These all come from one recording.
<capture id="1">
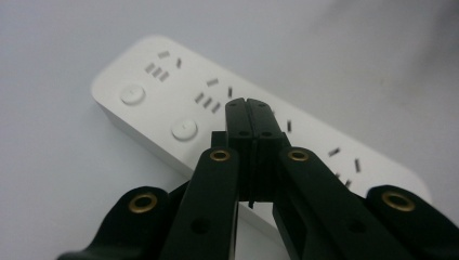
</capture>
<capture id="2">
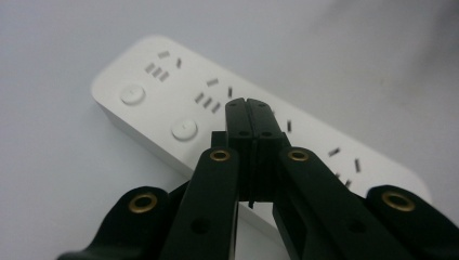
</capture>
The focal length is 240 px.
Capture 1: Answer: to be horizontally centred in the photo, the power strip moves right.
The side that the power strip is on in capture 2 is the left.
